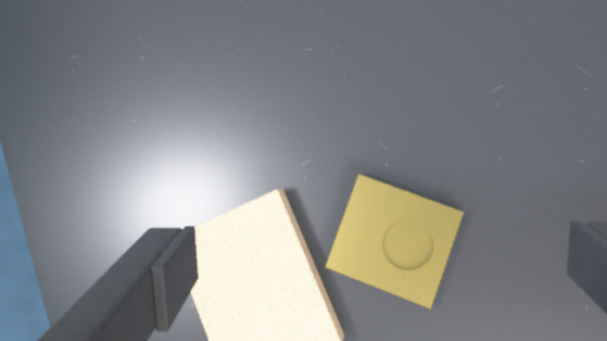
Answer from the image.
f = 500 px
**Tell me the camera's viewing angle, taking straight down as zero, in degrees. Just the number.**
11

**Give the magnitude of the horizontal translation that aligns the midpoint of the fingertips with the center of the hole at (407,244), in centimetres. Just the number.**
3

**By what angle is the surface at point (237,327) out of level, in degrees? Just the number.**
0

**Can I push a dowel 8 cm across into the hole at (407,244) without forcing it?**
No

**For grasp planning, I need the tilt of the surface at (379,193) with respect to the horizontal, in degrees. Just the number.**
0

